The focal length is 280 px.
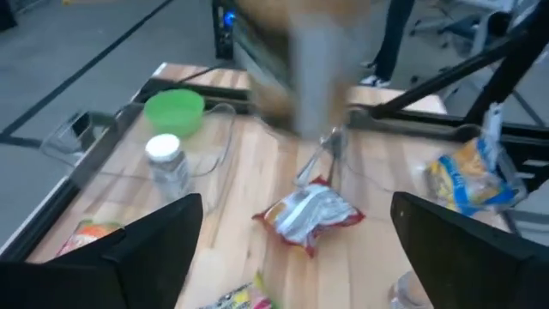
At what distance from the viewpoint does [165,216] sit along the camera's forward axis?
3.18 inches

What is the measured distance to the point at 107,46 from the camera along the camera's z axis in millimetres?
2607

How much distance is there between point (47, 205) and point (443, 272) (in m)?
0.529

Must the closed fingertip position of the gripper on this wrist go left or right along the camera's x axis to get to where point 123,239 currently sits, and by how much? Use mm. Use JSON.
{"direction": "left", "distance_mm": 47}

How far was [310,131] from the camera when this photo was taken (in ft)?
0.324

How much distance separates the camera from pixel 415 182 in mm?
525

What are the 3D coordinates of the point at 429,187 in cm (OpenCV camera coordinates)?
(28.8, 5.8, 51.9)

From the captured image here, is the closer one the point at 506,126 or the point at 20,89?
the point at 506,126

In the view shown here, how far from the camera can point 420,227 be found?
8.8 cm

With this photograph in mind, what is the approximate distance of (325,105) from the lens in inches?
3.83

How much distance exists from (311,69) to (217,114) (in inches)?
22.26

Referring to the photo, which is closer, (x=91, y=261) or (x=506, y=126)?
(x=91, y=261)

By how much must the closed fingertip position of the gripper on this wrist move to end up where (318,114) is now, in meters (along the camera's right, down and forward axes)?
(0.005, -0.034, -0.012)

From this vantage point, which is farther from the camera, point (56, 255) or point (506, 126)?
point (506, 126)

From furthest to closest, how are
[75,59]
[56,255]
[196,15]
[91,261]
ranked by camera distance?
[196,15] → [75,59] → [56,255] → [91,261]

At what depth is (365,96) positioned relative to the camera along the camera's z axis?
2.356 ft

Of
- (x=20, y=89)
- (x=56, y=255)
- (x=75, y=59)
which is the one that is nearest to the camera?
(x=56, y=255)

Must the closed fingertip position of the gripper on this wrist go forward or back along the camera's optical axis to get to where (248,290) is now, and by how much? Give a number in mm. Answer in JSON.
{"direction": "forward", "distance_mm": 224}

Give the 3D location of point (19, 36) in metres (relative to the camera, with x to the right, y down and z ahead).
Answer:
(-2.474, -1.159, 2.649)

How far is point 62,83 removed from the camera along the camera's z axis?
7.051 ft

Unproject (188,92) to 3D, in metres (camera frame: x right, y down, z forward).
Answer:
(-0.191, -0.141, 0.603)

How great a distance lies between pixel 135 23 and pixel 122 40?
0.449 metres

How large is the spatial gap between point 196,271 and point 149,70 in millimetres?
2369

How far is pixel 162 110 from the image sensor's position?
1.908 feet

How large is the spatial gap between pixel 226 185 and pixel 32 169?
1654mm

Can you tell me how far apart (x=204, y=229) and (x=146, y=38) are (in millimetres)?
2969

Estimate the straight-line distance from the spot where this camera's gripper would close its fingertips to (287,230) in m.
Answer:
0.302
